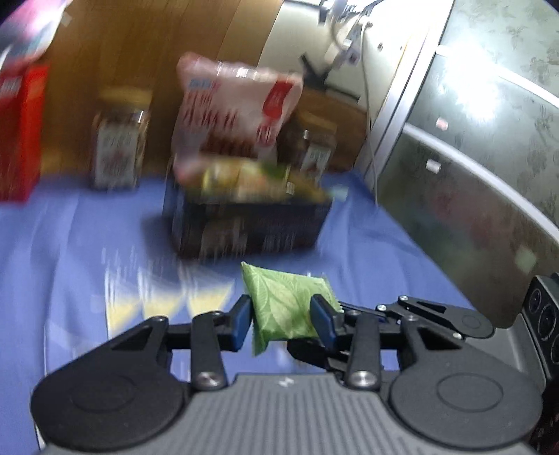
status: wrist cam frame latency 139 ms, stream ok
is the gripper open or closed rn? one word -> Closed
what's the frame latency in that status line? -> 139 ms
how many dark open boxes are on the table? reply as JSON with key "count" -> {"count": 1}
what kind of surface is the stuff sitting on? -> It's sitting on a blue and white patterned surface.
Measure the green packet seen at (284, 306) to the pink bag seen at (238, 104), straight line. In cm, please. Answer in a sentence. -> Taking depth into account, the green packet seen at (284, 306) and the pink bag seen at (238, 104) are 37.9cm apart.
